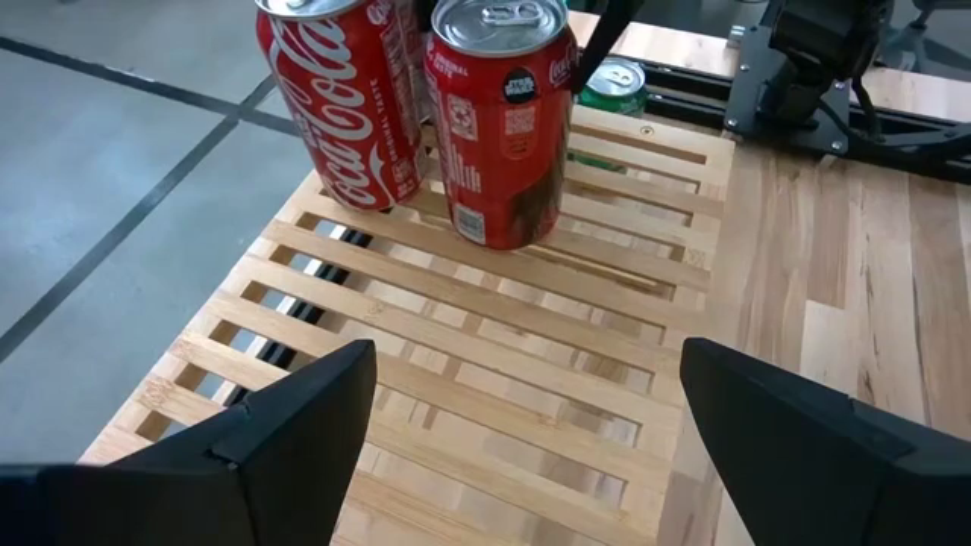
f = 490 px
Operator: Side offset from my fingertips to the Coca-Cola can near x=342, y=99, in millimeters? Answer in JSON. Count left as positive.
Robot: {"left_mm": 82}
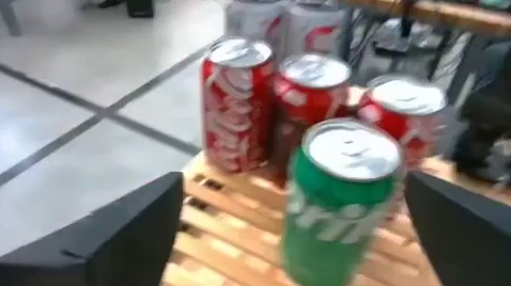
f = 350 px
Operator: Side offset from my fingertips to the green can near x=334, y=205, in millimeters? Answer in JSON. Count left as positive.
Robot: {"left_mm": -27}
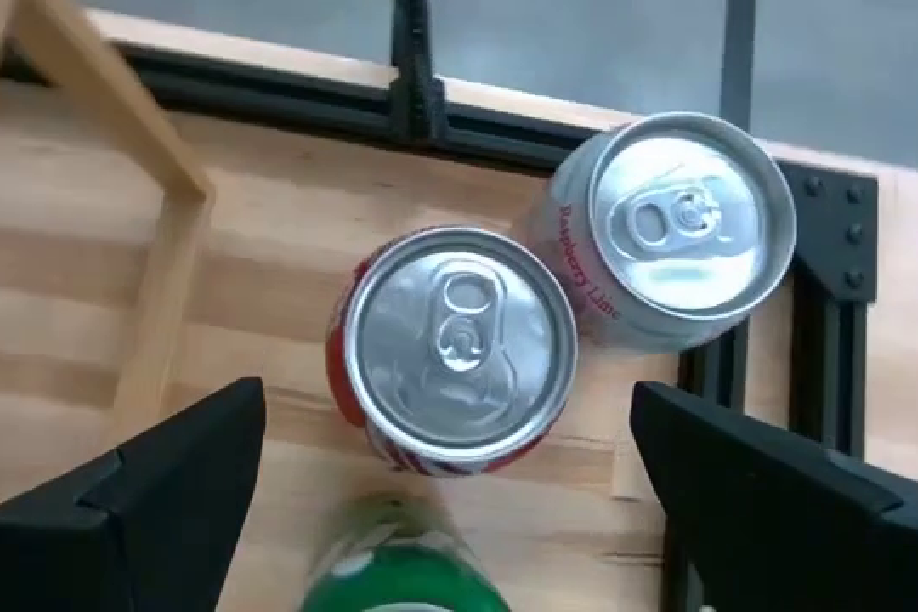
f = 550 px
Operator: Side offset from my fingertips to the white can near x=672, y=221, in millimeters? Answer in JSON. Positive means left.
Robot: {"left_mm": -56}
